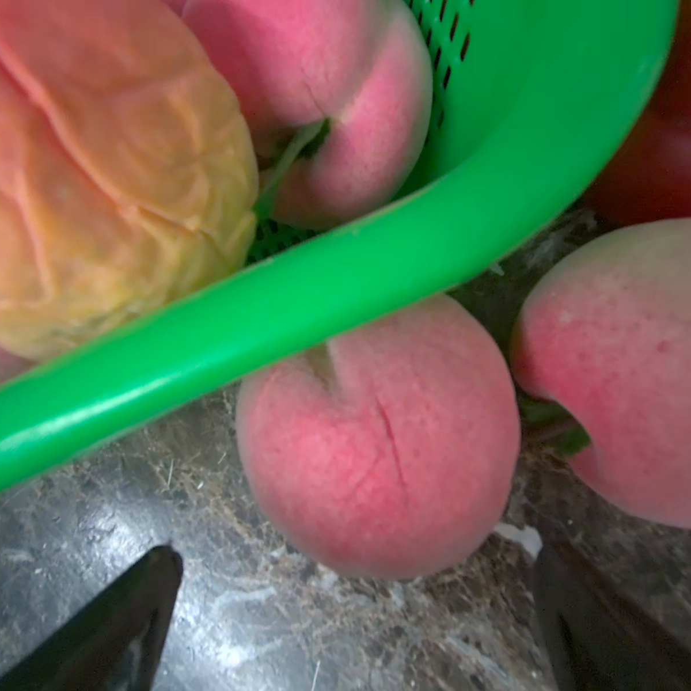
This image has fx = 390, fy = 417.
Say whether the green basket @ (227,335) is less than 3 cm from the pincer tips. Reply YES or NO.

NO

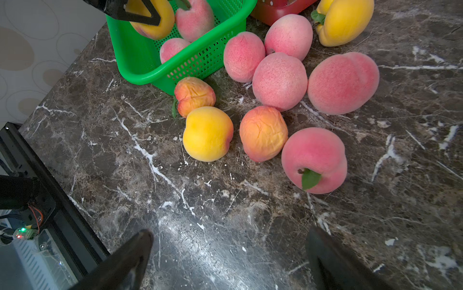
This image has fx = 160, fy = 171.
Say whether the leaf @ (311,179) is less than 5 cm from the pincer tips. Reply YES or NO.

NO

